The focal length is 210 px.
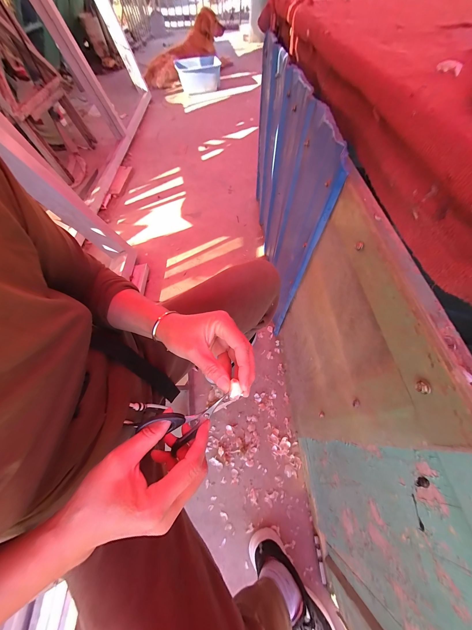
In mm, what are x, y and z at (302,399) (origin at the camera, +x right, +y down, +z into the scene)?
(194, 247, 615)

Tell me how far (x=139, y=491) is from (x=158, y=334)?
163 millimetres

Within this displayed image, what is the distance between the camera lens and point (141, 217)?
1.338 m

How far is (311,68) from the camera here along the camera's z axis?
47.6 cm

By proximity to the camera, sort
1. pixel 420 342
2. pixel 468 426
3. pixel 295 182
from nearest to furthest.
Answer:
1. pixel 468 426
2. pixel 420 342
3. pixel 295 182

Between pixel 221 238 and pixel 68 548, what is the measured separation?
115.7cm

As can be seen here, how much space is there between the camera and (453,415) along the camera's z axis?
182 millimetres

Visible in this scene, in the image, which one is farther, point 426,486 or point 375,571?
point 375,571

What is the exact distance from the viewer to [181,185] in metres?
1.401

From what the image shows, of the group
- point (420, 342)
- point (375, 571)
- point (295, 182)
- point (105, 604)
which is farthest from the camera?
point (295, 182)

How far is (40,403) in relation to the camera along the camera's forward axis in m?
0.199

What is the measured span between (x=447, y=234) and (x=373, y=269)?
73mm

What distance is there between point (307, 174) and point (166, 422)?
58.5 cm

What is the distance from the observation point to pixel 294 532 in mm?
586

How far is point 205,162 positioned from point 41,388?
1.923 meters

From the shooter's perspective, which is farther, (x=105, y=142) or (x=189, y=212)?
(x=105, y=142)

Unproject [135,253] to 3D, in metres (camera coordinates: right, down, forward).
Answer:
(-0.520, -0.316, 1.095)

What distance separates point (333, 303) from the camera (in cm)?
37.7

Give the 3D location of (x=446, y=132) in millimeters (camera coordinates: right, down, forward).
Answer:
(179, -155, 180)

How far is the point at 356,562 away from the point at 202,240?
1.246 meters

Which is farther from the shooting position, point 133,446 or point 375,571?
point 375,571

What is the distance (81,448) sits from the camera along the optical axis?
27.5 centimetres

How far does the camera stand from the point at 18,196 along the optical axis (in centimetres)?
20.7
